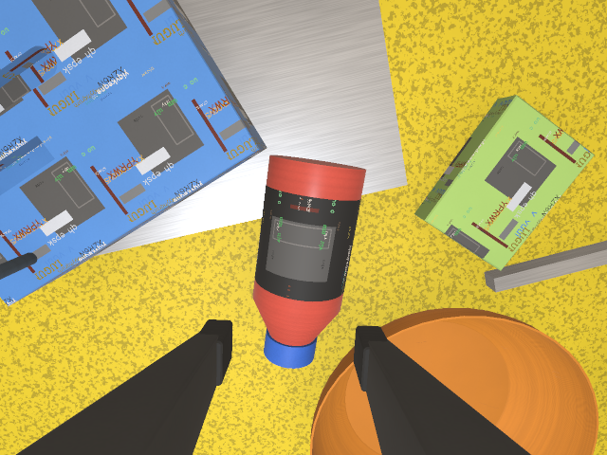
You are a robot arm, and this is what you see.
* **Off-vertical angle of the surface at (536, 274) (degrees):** 90
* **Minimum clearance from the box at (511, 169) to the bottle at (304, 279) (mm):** 40
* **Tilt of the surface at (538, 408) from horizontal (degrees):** 51
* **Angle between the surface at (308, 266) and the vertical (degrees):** 87
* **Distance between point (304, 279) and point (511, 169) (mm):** 128
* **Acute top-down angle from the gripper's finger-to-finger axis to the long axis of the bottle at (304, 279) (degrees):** 84
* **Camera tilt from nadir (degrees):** 14
